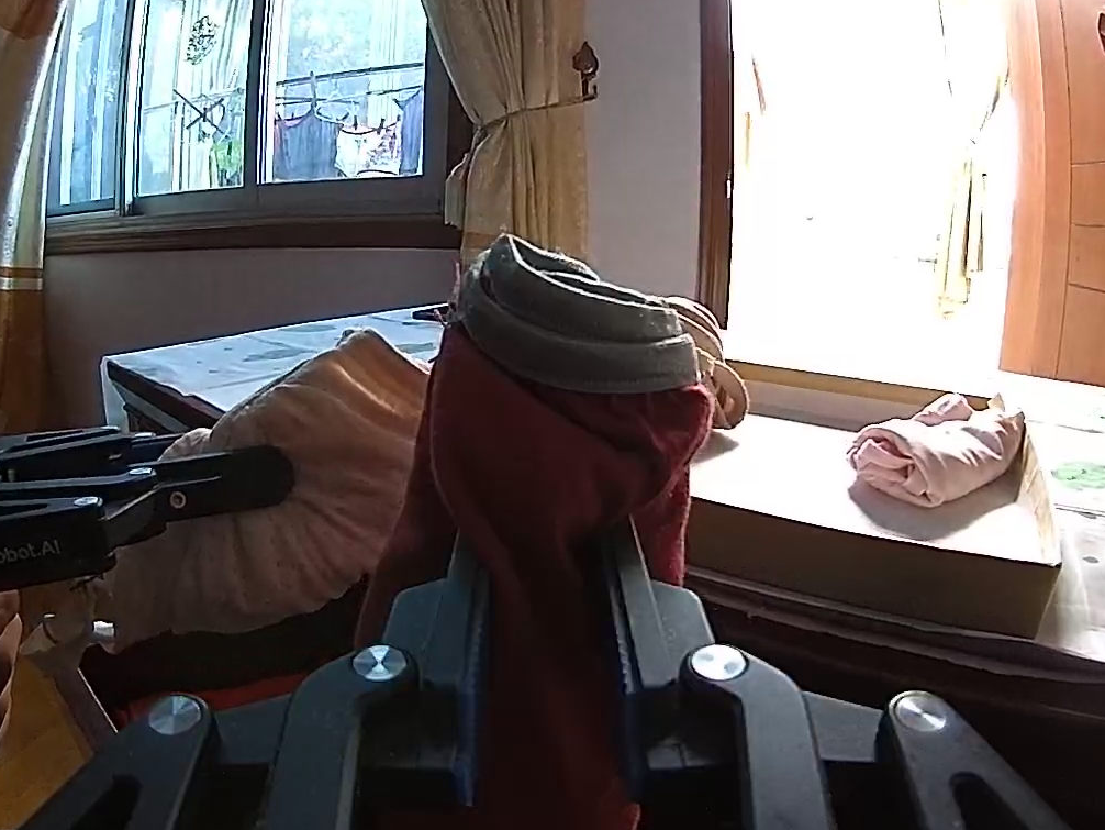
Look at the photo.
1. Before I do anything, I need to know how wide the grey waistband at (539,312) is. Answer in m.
About 0.021 metres
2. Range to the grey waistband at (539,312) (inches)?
About 4.7 inches
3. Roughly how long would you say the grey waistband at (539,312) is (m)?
About 0.047 metres
